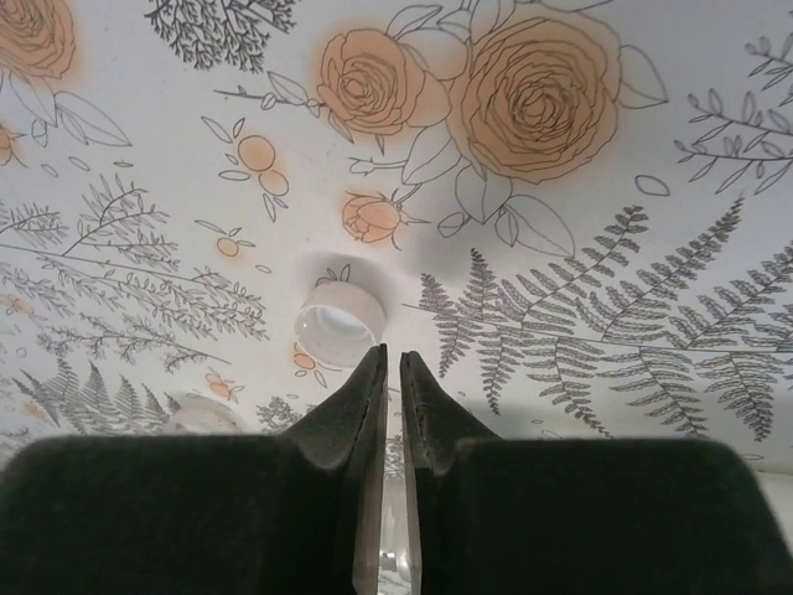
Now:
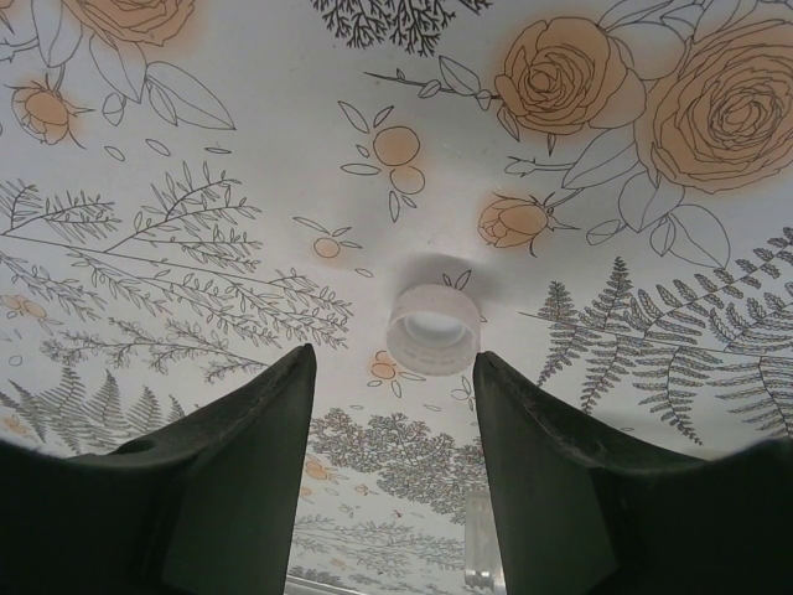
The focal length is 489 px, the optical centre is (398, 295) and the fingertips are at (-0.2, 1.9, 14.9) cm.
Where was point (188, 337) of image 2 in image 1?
[143, 330]
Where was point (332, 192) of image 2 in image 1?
[218, 197]
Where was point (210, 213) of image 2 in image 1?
[131, 219]
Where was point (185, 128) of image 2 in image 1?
[94, 146]
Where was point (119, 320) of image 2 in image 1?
[88, 315]
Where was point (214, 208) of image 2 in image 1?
[133, 215]
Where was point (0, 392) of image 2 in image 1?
[17, 380]
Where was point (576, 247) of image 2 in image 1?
[433, 239]
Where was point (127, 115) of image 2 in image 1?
[50, 138]
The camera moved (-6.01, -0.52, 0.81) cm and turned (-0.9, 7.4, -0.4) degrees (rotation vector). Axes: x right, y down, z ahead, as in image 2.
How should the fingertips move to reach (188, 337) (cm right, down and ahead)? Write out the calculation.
Same point in image 1: (143, 330)
Lens distortion: small
With the camera's turn undone = (143, 330) rotated by (0.9, -7.4, 0.4) degrees = (56, 323)
Disparity in x = 56 - 188 = -132 px
Pixels from centre = 56 - 398 = -342 px
Depth = (focal length * move right - pixels from centre * move ahead) / disparity = (489 * (-6.01) - (-342) * 0.81) / (-132) = (-2938.89 - (-277.02)) / (-132) = -2661.87 / (-132) = 20.2 cm
Right of the camera = (x - centre x) * depth / focal length = (188 - 398) * 20.2 / 489 = -8.7 cm
Down from the camera = (y - centre y) * depth / focal length = (337 - 295) * 20.2 / 489 = 1.7 cm
From the fingertips = (right, down, depth) - fingertips = (-8.7, 1.7, 20.2) - (-0.2, 1.9, 14.9) = (-8.5, -0.2, 5.3) cm
Between the fingers? no
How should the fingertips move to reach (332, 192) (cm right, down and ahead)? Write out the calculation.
Same point in image 1: (218, 197)
Lens distortion: small
With the camera's turn undone = (218, 197) rotated by (0.9, -7.4, 0.4) degrees = (142, 181)
Disparity in x = 142 - 332 = -190 px
Pixels from centre = 142 - 398 = -256 px
Depth = (focal length * move right - pixels from centre * move ahead) / disparity = (489 * (-6.01) - (-256) * 0.81) / (-190) = (-2938.89 - (-207.36)) / (-190) = -2731.53 / (-190) = 14.4 cm
Right of the camera = (x - centre x) * depth / focal length = (332 - 398) * 14.4 / 489 = -1.9 cm
Down from the camera = (y - centre y) * depth / focal length = (192 - 295) * 14.4 / 489 = -3.0 cm
From the fingertips = (right, down, depth) - fingertips = (-1.9, -3.0, 14.4) - (-0.2, 1.9, 14.9) = (-1.7, -4.9, -0.5) cm
Between the fingers? no
